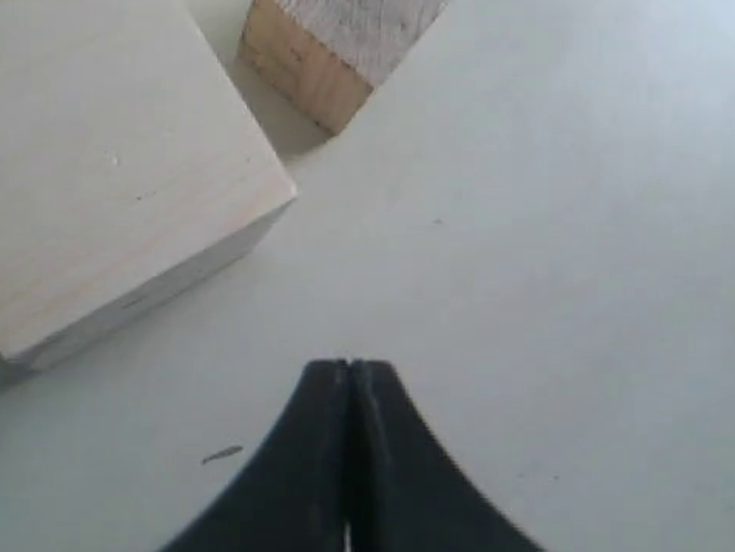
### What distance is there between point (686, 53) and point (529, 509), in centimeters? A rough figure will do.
21

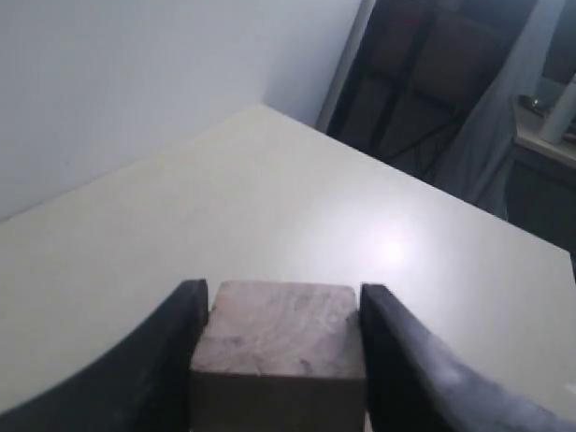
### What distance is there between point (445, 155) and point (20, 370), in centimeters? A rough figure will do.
260

